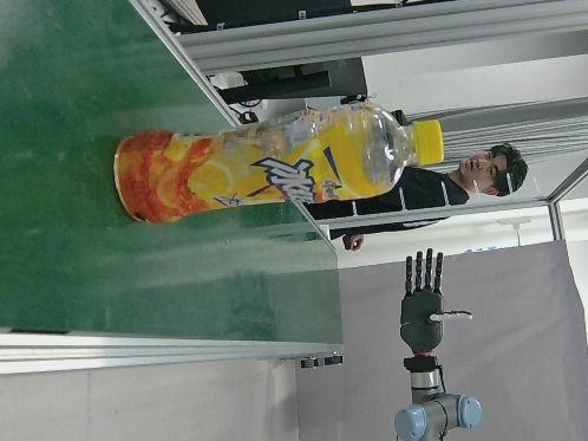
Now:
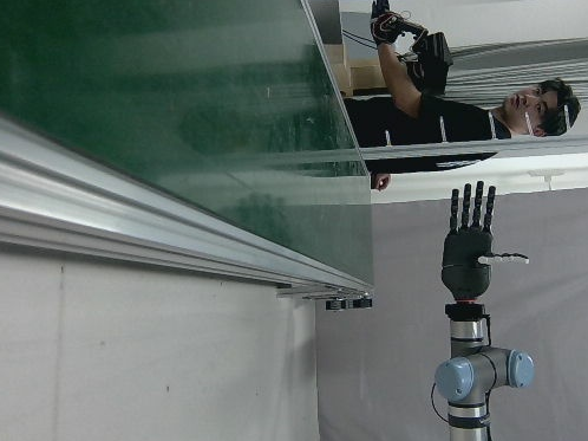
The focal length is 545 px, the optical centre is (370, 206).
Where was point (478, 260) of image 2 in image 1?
[430, 318]
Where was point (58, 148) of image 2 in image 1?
[124, 337]
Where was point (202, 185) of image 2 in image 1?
[186, 324]
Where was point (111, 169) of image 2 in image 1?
[143, 337]
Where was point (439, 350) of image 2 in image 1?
[403, 398]
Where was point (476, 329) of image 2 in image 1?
[432, 378]
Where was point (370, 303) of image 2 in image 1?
[340, 359]
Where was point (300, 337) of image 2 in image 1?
[280, 393]
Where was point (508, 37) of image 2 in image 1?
[468, 100]
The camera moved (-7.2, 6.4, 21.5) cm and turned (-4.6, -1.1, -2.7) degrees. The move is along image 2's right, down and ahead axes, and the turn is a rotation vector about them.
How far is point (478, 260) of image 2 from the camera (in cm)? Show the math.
In image 1: (430, 318)
Lens distortion: small
With the camera's turn undone = (430, 318) rotated by (4.6, 1.1, 2.7) degrees = (435, 276)
Disparity in x = 435 - 478 = -43 px
Pixels from centre = 435 - 370 = 65 px
Depth = (focal length · move right - pixels from centre · move ahead) / disparity = (545 · (-7.2) - 65 · 21.5) / (-43) = (-3924 - 1397.5) / (-43) = -5321.5 / (-43) = 123.8 cm
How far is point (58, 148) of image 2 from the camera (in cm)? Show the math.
In image 1: (124, 337)
Lens distortion: small
With the camera's turn undone = (124, 337) rotated by (4.6, 1.1, 2.7) degrees = (135, 279)
Disparity in y = 279 - 148 = 131 px
Pixels from centre = 279 - 206 = 73 px
Depth = (focal length · move down - pixels from centre · move ahead) / disparity = (545 · 6.4 - 73 · 21.5) / 131 = (3488 - 1569.5) / 131 = 1918.5 / 131 = 14.6 cm
